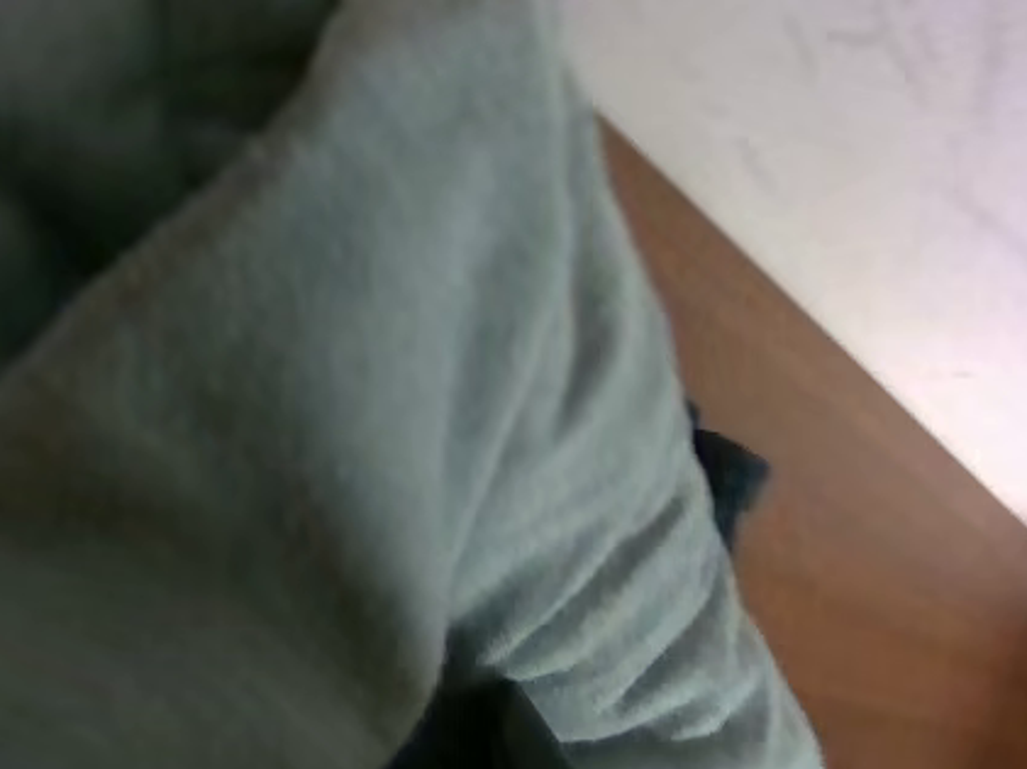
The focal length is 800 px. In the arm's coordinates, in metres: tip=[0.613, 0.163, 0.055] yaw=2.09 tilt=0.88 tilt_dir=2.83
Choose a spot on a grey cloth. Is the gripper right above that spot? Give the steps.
Grey cloth: at (174, 455)
Where the gripper would land: (191, 646)
Error right in the image ≈ -0.031 m
Error up in the image ≈ 0.031 m
Image right, in the arm's axes = (cos(yaw), sin(yaw)) = (cos(2.09), sin(2.09)) = (-0.496, 0.868)
Image up, in the arm's axes = (-sin(yaw), cos(yaw)) = (-0.868, -0.496)
Move = error right × image right + error up × image up = -0.031 × (-0.496, 0.868) + 0.031 × (-0.868, -0.496) = (-0.012, -0.042) m
New position = tip + move = (0.613, 0.163) + (-0.012, -0.042) = (0.601, 0.121) m
Length of the move = √((-0.012)² + (-0.042)²) = 0.044 m
Lined up (within 0.02 m)? 0.044 ≥ 0.02, so no
